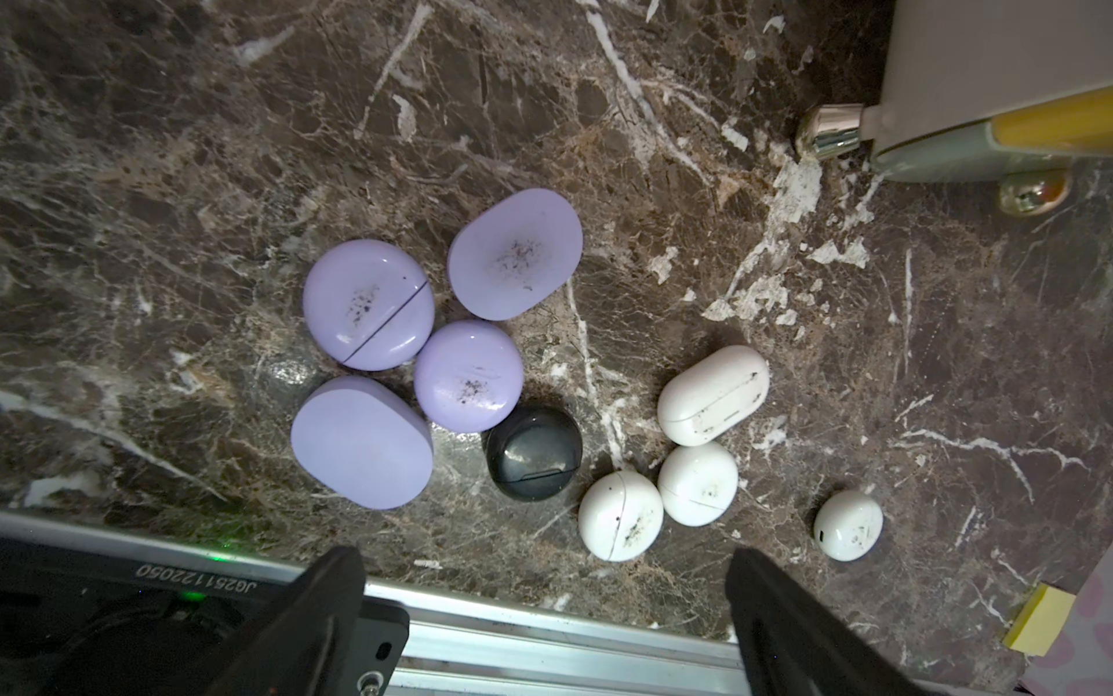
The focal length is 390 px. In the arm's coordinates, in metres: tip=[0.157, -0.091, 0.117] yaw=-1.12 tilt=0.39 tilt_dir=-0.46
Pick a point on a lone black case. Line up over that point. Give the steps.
Lone black case: at (533, 452)
Where the gripper would land: (483, 421)
Gap right in the image ~ 0.022 m
Gap up in the image ~ -0.018 m
Image right, in the arm's axes = (cos(yaw), sin(yaw)) = (cos(-1.12), sin(-1.12)) = (0.436, -0.900)
Image up, in the arm's axes = (-sin(yaw), cos(yaw)) = (0.900, 0.436)
Move = gap right * image right + gap up * image up = 0.022 * (0.436, -0.900) + (-0.018) * (0.900, 0.436) = (-0.007, -0.028) m
New position = tip + move = (0.157, -0.091) + (-0.007, -0.028) = (0.150, -0.119) m
Length of the move = sqrt((-0.007)**2 + (-0.028)**2) = 0.029 m
Lined up to begin with (within 0.02 m)? 0.029 >= 0.02, so no
